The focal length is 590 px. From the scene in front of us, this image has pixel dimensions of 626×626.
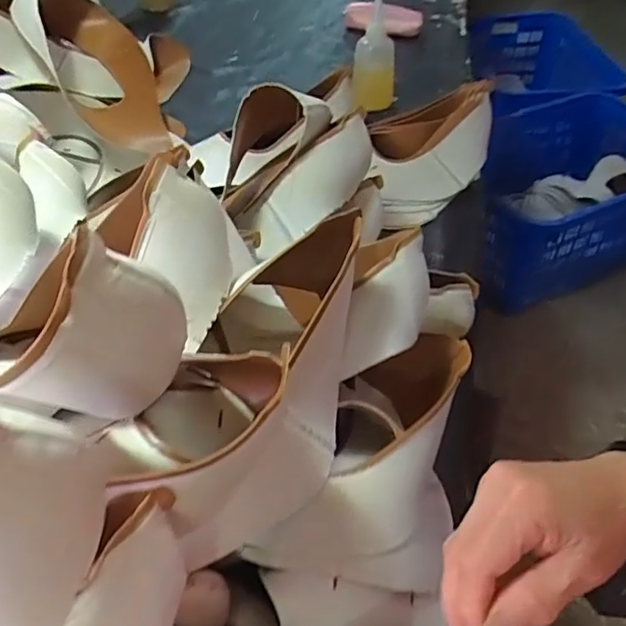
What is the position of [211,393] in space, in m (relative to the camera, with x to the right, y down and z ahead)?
(-0.063, 0.050, 0.363)

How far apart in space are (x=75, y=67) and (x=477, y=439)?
1064 millimetres

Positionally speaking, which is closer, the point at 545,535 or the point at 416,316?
the point at 545,535

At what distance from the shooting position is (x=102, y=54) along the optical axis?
696 mm

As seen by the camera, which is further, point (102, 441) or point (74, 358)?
point (102, 441)

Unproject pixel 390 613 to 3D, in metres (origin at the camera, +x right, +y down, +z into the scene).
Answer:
(0.047, 0.184, 0.359)

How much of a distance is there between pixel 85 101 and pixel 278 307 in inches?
15.81

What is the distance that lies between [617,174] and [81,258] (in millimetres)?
1504

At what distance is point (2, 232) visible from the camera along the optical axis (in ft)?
1.315

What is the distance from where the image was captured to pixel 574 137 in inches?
56.99

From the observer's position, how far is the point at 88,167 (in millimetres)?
714

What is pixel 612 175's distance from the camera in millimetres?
1448

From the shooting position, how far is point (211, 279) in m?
0.384

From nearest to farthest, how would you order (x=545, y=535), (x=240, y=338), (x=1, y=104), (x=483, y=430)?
(x=545, y=535)
(x=240, y=338)
(x=1, y=104)
(x=483, y=430)

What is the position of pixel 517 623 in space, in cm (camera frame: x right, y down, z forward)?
(9.0, 13.6, 25.8)

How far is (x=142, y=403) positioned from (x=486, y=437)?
1147 millimetres

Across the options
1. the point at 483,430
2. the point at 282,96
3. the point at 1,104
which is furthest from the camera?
the point at 483,430

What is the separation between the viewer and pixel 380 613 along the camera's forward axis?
35.6 centimetres

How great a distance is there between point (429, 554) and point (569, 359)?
1100 mm

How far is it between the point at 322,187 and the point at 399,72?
1.409 feet

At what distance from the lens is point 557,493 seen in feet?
0.873

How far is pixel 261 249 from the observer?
53.6 cm
